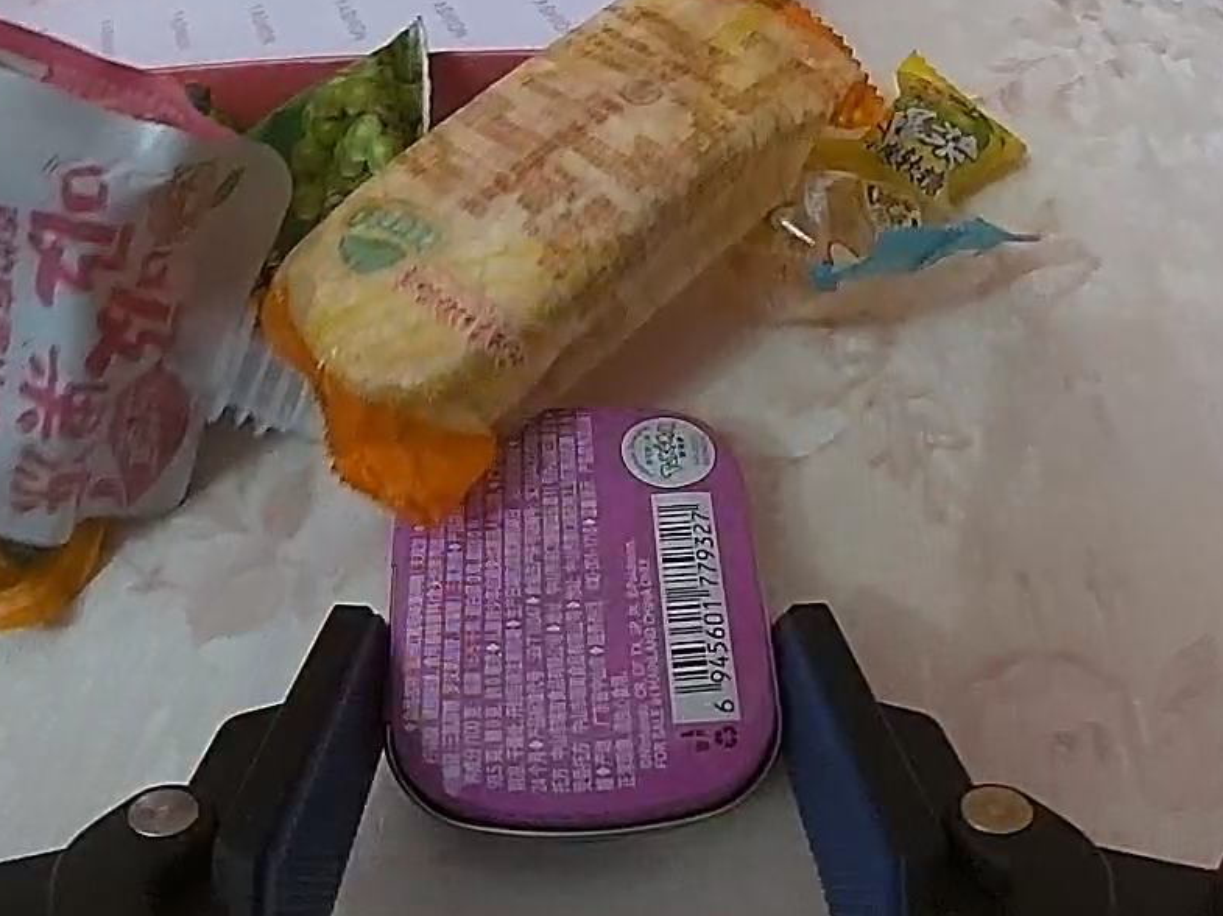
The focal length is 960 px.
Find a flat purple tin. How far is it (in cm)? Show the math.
Pixel: (578, 630)
Endpoints: (390, 630), (765, 612)
Size in pixels = √((765 - 390)² + (630 - 612)²) = 375 px
True size ≈ 4.6 cm
Distance from the camera = focal length · true size / size in pixels = 960 · 4.6 / 375 = 11.8 cm
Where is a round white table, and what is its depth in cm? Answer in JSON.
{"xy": [1209, 505], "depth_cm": 13.4}
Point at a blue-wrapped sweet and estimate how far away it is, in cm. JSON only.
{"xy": [913, 256], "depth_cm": 16.1}
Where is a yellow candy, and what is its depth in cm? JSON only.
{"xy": [944, 147], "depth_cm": 17.5}
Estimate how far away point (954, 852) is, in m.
0.072
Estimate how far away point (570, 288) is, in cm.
12.2
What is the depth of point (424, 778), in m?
0.104
